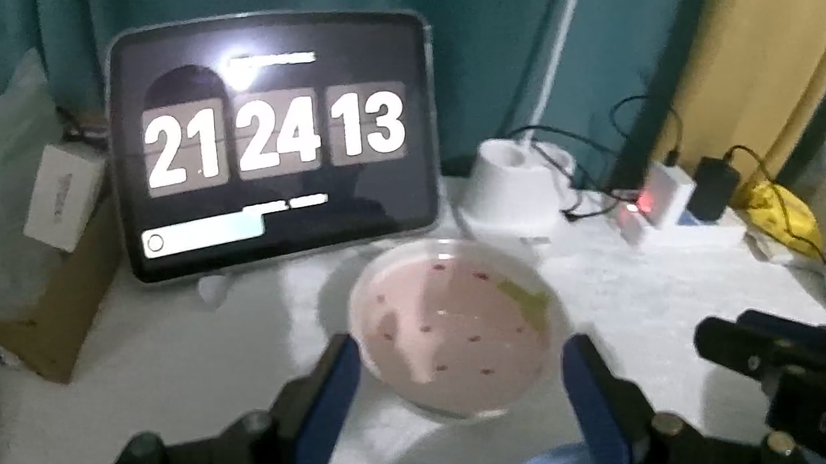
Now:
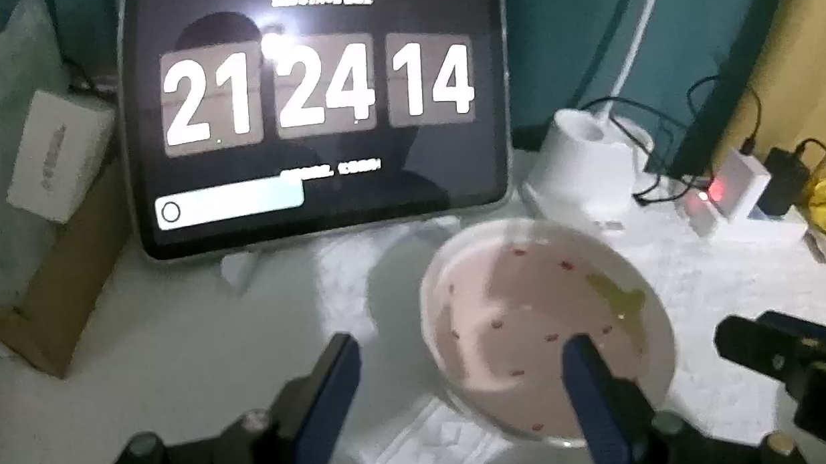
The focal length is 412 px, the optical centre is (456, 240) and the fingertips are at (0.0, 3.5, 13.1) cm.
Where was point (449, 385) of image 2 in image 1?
[381, 378]
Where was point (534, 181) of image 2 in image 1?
[466, 205]
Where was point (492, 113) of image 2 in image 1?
[422, 148]
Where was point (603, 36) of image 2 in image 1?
[523, 70]
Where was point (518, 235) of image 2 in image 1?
[439, 252]
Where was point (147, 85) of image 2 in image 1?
[131, 136]
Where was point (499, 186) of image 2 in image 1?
[431, 211]
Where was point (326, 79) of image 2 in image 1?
[278, 128]
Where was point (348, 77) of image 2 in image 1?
[296, 126]
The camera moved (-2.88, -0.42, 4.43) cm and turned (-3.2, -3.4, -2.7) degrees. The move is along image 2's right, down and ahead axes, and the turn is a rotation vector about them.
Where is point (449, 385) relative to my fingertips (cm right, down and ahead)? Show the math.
Match in image 1: (381, 378)
Lens distortion: too large to triangulate
Estimated depth ≈ 14.2 cm
Right of the camera ≈ -0.3 cm
Down from the camera ≈ 5.2 cm
Offset = (right, down, depth) − fingertips = (-0.3, 5.2, 14.2) − (0.0, 3.5, 13.1) = (-0.3, 1.7, 1.1) cm
Would closing now pinch that exact spot? no
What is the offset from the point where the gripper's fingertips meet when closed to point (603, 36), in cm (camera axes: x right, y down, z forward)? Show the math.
Match in image 1: (523, 70)
Lens distortion: too large to triangulate
Estimated depth ≈ 27.7 cm
Right of the camera ≈ 11.4 cm
Down from the camera ≈ -15.8 cm
Offset = (right, down, depth) − fingertips = (11.4, -15.8, 27.7) − (0.0, 3.5, 13.1) = (11.4, -19.3, 14.6) cm
Would closing now pinch that exact spot? no
